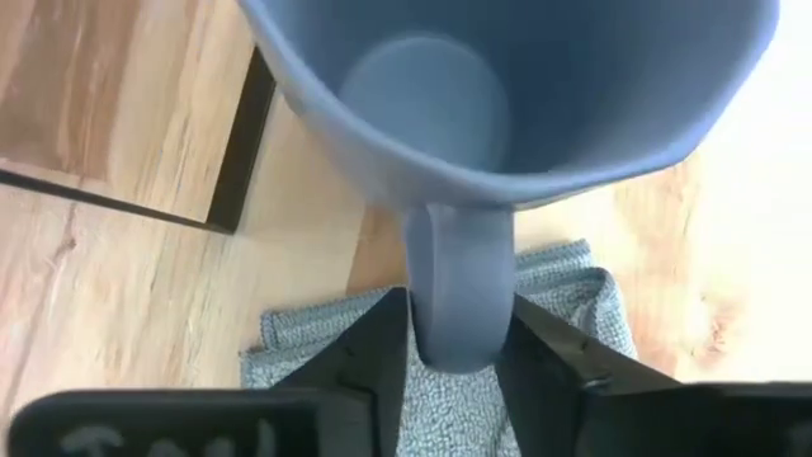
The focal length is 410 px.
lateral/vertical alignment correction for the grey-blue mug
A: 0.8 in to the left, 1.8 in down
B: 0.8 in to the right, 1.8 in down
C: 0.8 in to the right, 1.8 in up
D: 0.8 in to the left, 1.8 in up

C

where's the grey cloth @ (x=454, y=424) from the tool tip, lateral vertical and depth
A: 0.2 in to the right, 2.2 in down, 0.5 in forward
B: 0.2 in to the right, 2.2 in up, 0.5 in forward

A

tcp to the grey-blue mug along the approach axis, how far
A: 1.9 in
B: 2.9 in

B

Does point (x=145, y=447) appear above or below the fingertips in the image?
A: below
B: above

A

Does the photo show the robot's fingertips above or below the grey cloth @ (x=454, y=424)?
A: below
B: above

B

